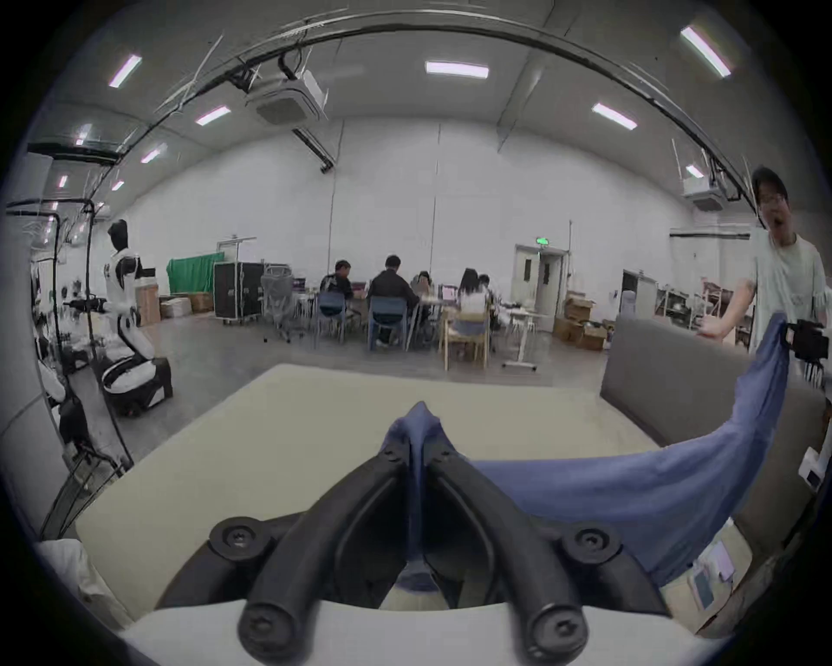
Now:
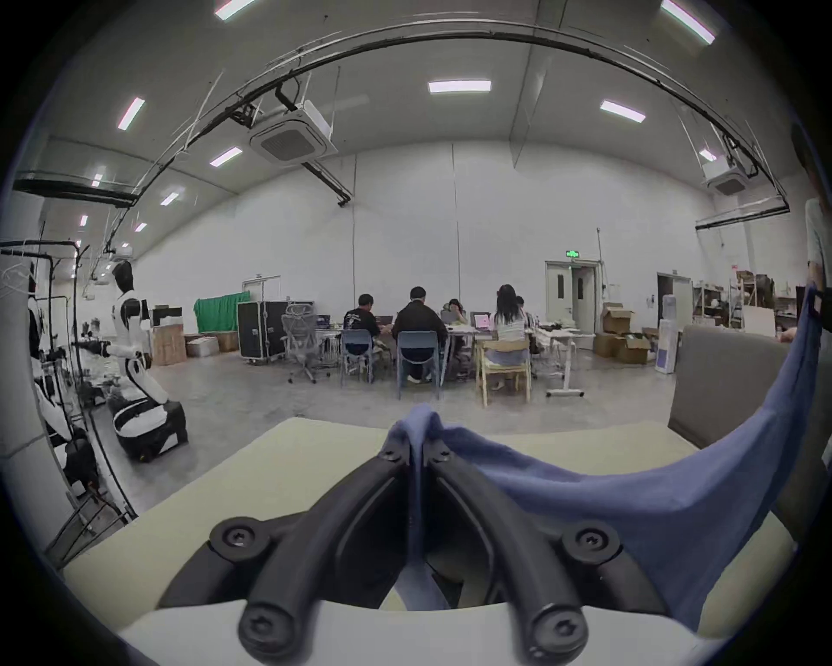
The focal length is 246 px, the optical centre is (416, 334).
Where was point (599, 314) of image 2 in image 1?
[562, 300]
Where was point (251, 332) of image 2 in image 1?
[227, 293]
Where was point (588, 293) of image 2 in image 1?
[553, 279]
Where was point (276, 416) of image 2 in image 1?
[256, 370]
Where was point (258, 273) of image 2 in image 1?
[233, 234]
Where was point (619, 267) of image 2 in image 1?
[586, 259]
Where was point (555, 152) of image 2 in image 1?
[541, 144]
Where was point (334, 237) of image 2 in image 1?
[313, 203]
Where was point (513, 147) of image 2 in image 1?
[500, 132]
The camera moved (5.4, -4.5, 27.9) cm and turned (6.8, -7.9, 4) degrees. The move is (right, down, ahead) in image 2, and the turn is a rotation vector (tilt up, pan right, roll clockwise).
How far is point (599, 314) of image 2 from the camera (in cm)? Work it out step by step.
In image 1: (562, 300)
Lens distortion: too large to triangulate
Estimated depth ≈ 506.5 cm
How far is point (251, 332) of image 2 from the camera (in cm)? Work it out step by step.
In image 1: (227, 293)
Lens distortion: too large to triangulate
Estimated depth ≈ 422.9 cm
